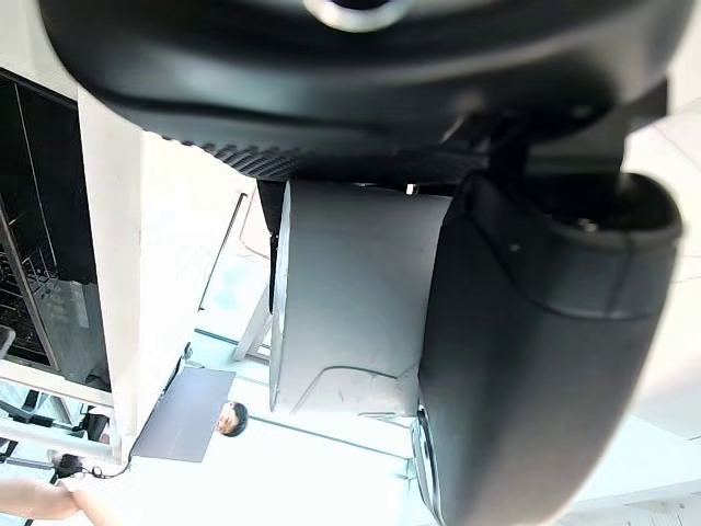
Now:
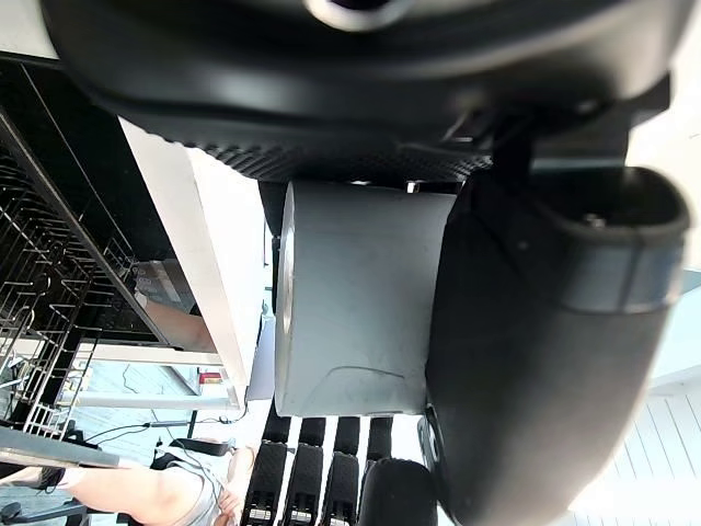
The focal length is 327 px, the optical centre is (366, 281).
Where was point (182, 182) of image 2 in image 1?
[126, 217]
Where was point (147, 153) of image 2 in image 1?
[100, 185]
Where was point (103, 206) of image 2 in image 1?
[40, 216]
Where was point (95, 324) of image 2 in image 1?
out of view
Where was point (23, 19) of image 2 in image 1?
[25, 44]
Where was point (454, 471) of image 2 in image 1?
on the gripper
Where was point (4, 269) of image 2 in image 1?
out of view
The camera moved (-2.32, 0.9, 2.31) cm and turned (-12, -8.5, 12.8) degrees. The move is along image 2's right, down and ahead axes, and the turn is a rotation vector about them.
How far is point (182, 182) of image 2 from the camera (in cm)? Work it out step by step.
Same point in image 1: (126, 217)
Lens distortion: small
Corrected for the turn = (126, 217) rotated by (12, 8.5, -12.8) degrees = (170, 201)
Parallax in y = 201 - 182 = 19 px
Pixels from centre = 201 - 281 = -80 px
Depth = (focal length * move down - pixels from centre * move ahead) / parallax = (327 * 0.9 - (-80) * 2.31) / 19 = (294.3 - (-184.8)) / 19 = 479.1 / 19 = 25.2 cm
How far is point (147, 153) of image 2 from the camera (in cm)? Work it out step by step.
Same point in image 1: (100, 185)
Lens distortion: small
Corrected for the turn = (100, 185) rotated by (12, 8.5, -12.8) degrees = (138, 176)
Parallax in y = 176 - 153 = 23 px
Pixels from centre = 176 - 281 = -105 px
Depth = (focal length * move down - pixels from centre * move ahead) / parallax = (327 * 0.9 - (-105) * 2.31) / 23 = (294.3 - (-242.55)) / 23 = 536.85 / 23 = 23.3 cm
